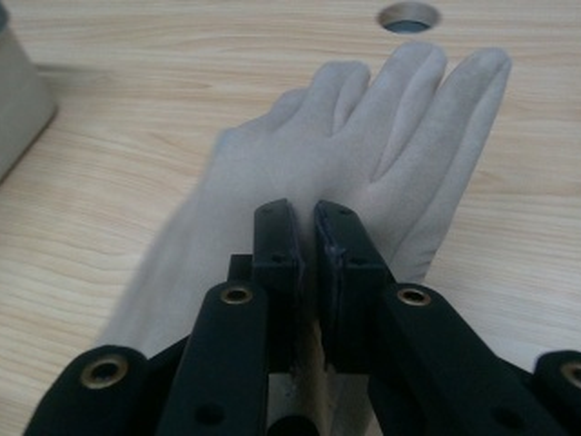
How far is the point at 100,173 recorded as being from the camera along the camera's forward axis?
26.4cm

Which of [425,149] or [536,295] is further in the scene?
[536,295]

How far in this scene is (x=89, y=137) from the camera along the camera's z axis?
287mm

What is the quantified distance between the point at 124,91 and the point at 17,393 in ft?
0.759

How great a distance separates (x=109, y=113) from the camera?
0.300 metres

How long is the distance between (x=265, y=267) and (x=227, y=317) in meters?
0.014

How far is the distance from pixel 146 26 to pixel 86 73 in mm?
80

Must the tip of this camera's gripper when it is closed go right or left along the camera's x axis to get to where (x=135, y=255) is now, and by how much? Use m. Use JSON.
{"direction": "left", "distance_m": 0.091}

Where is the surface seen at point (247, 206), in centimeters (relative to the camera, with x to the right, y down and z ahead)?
(-1.5, -0.4, 13.7)

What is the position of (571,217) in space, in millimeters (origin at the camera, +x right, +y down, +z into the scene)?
(144, -1, 213)

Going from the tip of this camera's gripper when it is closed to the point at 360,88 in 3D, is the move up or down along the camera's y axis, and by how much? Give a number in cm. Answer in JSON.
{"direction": "up", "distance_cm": 5.9}

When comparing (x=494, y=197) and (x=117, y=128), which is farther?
(x=117, y=128)

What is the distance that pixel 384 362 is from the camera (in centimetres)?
7.1

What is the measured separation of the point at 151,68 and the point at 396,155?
0.276 metres

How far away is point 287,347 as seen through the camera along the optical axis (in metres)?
0.078

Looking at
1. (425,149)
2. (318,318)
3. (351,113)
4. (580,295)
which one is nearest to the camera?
(318,318)

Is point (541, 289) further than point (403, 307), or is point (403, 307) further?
point (541, 289)

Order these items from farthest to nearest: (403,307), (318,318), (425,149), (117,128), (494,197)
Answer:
(117,128) → (494,197) → (425,149) → (318,318) → (403,307)

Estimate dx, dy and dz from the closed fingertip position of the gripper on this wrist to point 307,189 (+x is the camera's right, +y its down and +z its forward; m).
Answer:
(0.004, -0.015, 0.009)

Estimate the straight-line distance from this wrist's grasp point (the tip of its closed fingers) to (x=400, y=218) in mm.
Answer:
32

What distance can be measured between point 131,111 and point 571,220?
29.3 cm

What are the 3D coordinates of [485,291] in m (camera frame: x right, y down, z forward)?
(0.092, 0.035, 0.194)

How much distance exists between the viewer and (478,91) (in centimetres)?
12.5

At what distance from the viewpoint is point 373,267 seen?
0.076 metres

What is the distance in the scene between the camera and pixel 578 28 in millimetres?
302

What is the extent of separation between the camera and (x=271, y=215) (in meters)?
0.098

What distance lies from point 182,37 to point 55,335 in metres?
0.275
